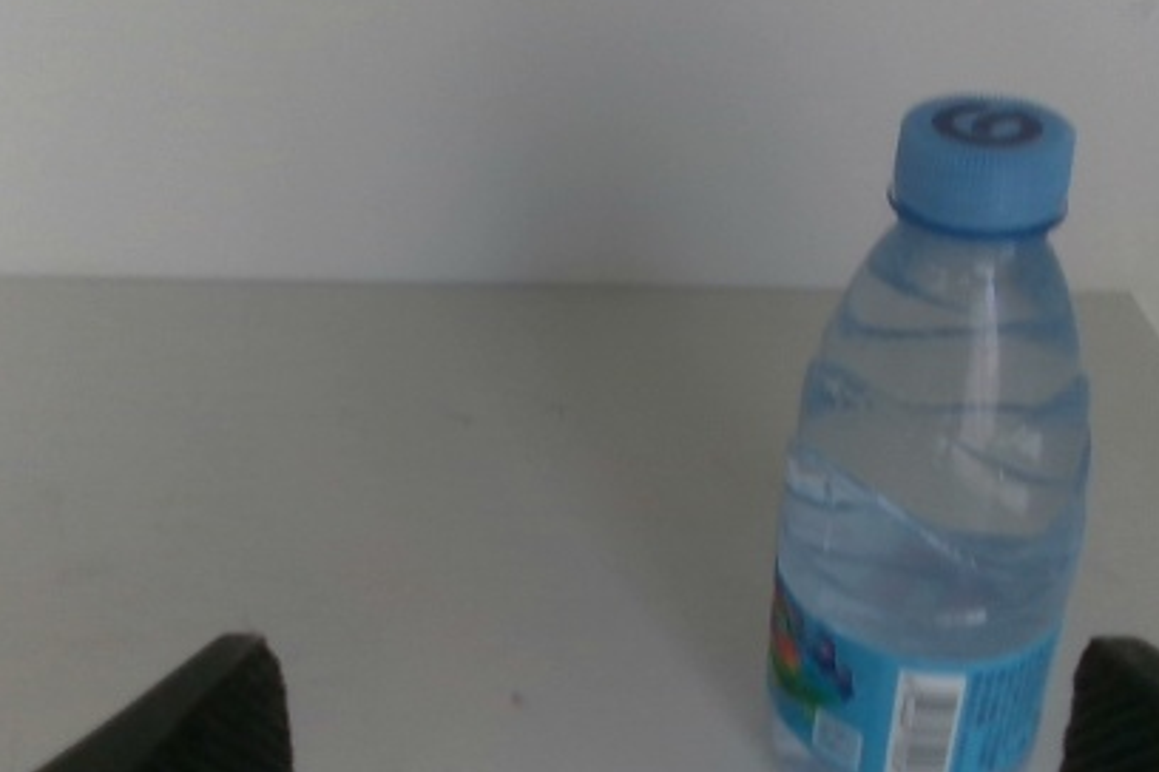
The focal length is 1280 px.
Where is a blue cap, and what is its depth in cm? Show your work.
Position in the image: (984, 143)
Edges: (898, 153), (1069, 178)
Apparent span = sqrt((1069 - 898)**2 + (178 - 153)**2) = 173 px
Real span ~ 3.1 cm
Distance = focal length * real span / apparent span = 1280 * 3.1 / 173 = 22.9 cm
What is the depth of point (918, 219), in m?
0.244
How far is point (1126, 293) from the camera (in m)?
0.524
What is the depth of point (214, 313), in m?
0.515
